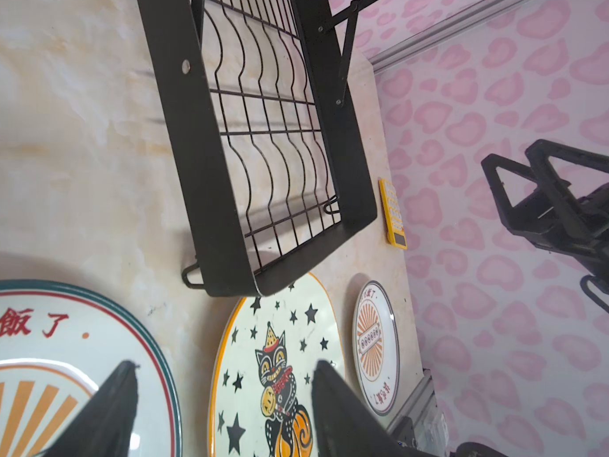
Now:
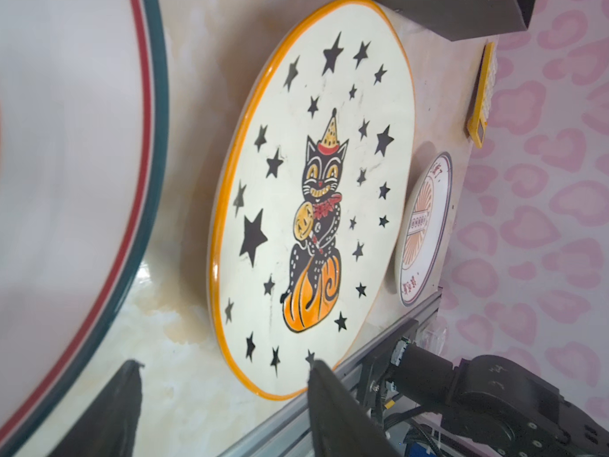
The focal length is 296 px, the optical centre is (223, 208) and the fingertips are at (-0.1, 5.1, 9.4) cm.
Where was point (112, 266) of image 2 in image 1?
out of view
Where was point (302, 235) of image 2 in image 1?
[269, 411]
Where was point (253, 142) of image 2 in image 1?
[222, 385]
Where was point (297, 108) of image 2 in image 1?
[243, 343]
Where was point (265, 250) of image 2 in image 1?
[245, 438]
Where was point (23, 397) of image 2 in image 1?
out of view
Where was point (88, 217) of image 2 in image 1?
out of view
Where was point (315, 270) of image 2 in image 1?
[287, 429]
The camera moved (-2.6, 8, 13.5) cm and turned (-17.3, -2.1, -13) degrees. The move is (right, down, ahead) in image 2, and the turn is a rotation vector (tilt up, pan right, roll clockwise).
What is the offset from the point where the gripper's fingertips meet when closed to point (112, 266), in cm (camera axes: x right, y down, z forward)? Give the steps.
In image 1: out of view, so can't triangulate
Depth ~ 9.0 cm
Right of the camera ~ -3.3 cm
Down from the camera ~ 1.6 cm
From the fingertips = (right, down, depth) - fingertips = (-3.3, 1.6, 9.0) - (-0.1, 5.1, 9.4) = (-3.2, -3.5, -0.4) cm
Between the fingers? no
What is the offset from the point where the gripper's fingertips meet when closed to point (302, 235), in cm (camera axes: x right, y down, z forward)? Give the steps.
In image 1: (269, 411)
Lens distortion: small, but non-square pixels can throw off triangulation
Depth ~ 18.5 cm
Right of the camera ~ 5.0 cm
Down from the camera ~ 1.5 cm
From the fingertips = (right, down, depth) - fingertips = (5.0, 1.5, 18.5) - (-0.1, 5.1, 9.4) = (5.1, -3.6, 9.1) cm
Between the fingers? no
